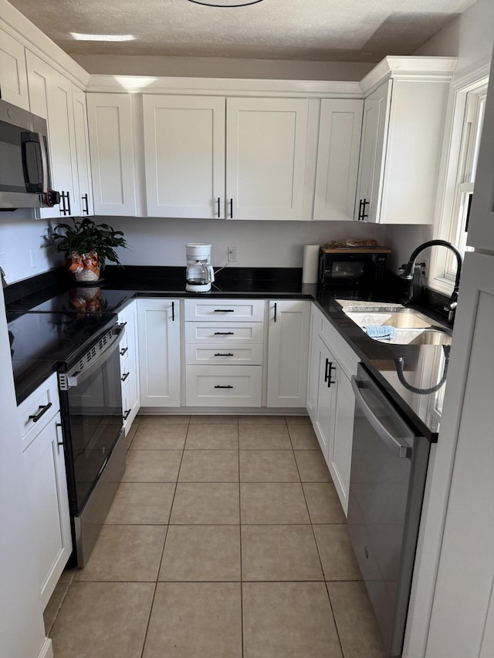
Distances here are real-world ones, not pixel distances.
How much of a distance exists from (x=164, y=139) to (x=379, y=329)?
1.88m

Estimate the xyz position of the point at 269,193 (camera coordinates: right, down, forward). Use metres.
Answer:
(0.15, -0.92, 3.09)

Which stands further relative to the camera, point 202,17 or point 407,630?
point 202,17

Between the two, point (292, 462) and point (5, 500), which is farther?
point (292, 462)

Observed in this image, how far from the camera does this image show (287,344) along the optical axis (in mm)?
3080

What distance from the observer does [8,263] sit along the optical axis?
2492mm

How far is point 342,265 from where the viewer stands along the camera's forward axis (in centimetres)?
318

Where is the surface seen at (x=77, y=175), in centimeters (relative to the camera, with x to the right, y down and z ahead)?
(-105, -95, 282)

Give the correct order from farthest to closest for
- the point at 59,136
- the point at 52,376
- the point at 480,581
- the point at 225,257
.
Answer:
the point at 225,257, the point at 59,136, the point at 52,376, the point at 480,581

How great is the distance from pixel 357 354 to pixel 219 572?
41.9 inches

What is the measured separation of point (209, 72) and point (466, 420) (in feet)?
10.0

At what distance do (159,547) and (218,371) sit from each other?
4.34ft

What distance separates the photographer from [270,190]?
309 centimetres

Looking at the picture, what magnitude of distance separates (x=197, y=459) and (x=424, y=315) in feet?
5.04

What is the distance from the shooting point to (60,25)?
2650 mm

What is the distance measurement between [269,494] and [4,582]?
1.46 meters

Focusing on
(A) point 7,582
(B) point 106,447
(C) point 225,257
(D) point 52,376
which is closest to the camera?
(A) point 7,582

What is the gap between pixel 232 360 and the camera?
3113 mm

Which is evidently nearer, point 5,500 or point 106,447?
point 5,500

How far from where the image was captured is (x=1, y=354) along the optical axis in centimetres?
117

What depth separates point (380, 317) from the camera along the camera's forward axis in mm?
2582

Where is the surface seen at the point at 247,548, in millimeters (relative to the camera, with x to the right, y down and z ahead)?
(2, 974, 2018)

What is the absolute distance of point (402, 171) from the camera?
8.60 feet
